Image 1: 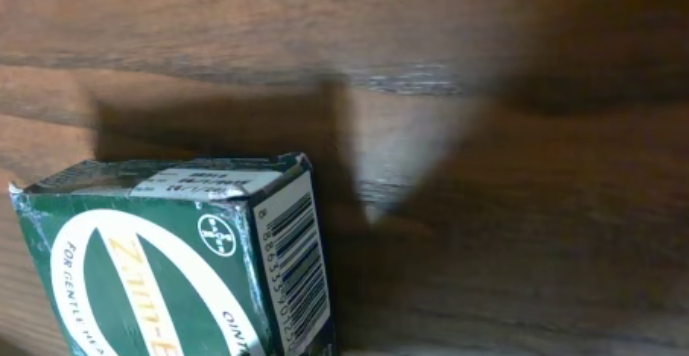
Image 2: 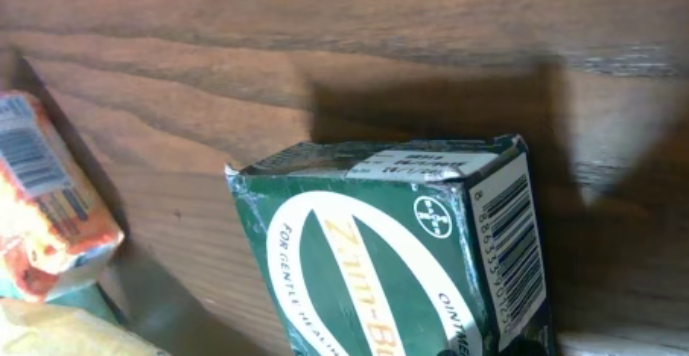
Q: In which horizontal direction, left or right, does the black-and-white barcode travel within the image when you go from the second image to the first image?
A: Left
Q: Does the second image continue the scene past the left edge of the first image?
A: Yes
